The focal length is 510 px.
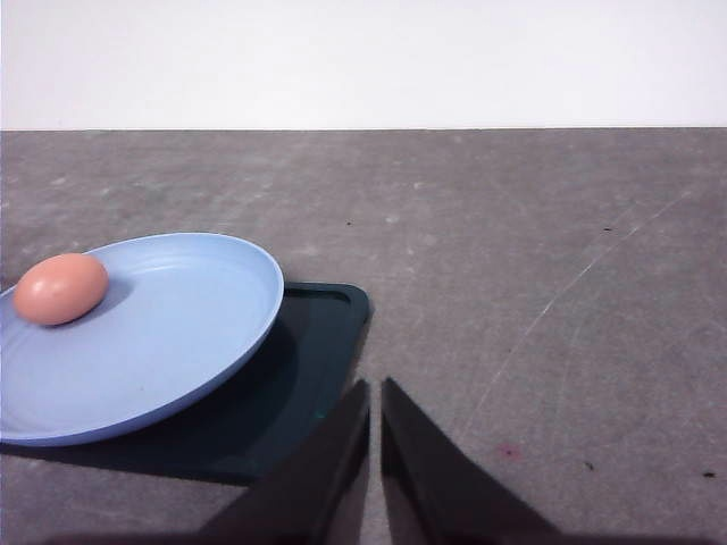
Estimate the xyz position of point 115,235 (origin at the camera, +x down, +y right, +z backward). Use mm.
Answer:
(-33, -241, -481)

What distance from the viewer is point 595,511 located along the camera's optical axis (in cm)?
22.6

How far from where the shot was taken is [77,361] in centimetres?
32.0

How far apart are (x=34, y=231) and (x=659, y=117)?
72.2cm

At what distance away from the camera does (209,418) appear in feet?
0.921

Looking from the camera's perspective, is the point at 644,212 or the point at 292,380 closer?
the point at 292,380

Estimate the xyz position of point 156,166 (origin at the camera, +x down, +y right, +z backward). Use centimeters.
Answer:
(-12.9, -26.7, -63.5)

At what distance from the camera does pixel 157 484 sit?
0.825 ft

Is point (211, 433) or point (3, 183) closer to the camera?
point (211, 433)

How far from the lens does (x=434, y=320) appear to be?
346 millimetres

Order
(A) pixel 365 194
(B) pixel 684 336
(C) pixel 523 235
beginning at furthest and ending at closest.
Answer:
(A) pixel 365 194 > (C) pixel 523 235 > (B) pixel 684 336

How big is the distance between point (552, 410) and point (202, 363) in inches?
7.94

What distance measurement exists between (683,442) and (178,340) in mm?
290

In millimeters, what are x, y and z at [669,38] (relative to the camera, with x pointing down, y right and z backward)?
(-274, 347, -604)

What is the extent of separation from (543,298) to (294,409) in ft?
0.622

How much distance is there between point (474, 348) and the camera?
322 millimetres

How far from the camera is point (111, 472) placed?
258 mm

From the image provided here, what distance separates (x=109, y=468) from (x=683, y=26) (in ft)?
2.322

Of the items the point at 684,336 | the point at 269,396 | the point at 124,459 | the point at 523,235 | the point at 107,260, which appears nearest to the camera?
the point at 124,459

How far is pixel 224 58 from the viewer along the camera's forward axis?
0.696 metres

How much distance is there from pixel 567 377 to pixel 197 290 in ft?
0.838

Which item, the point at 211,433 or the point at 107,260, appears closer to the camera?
the point at 211,433

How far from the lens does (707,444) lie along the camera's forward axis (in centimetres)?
25.2
